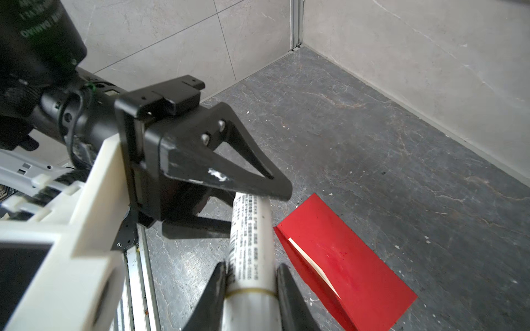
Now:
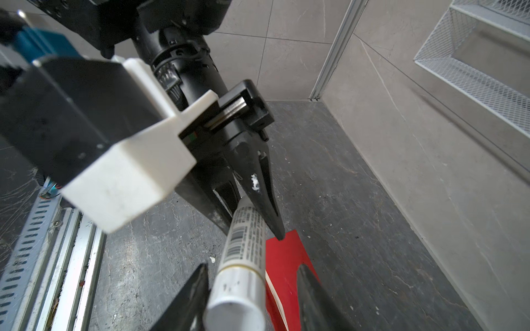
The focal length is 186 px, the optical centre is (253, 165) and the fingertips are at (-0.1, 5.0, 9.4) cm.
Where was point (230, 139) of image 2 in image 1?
[158, 156]
